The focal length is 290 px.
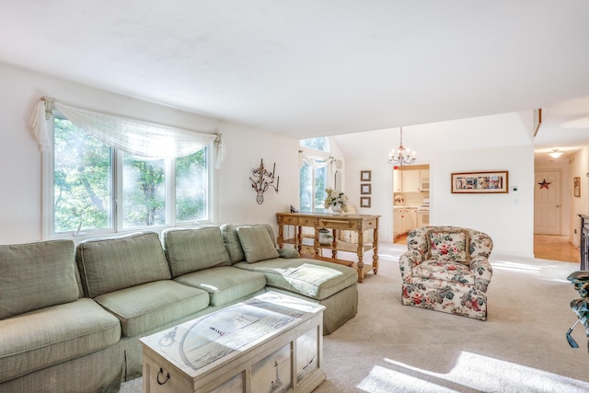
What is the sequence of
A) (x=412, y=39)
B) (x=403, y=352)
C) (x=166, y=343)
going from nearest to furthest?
(x=166, y=343) → (x=412, y=39) → (x=403, y=352)

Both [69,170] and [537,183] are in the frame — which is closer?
[69,170]

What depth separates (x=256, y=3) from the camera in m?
1.55

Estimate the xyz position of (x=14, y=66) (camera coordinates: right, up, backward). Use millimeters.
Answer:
(-2295, 1063, -2367)

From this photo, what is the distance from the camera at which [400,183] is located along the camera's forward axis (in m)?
8.70

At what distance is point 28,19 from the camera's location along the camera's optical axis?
1710 mm

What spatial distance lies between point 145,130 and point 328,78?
2.04 metres

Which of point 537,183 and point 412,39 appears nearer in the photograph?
point 412,39

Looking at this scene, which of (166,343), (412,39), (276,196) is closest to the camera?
(166,343)

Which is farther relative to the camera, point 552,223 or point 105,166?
point 552,223

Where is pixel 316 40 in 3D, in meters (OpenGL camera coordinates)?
(0.15, 1.05, -1.94)

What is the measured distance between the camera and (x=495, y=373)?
2.00 metres

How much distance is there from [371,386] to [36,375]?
1948 mm

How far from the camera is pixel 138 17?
1.68m

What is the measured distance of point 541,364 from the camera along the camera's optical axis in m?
2.10

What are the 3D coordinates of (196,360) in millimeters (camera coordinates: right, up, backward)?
(-472, -789, -1393)

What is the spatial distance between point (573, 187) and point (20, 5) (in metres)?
10.0

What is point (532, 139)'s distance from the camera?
548 centimetres

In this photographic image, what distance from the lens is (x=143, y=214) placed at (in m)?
3.25

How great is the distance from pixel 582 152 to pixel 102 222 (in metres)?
8.96

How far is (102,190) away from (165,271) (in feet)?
3.61

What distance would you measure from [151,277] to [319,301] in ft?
4.90

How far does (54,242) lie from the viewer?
7.14 feet
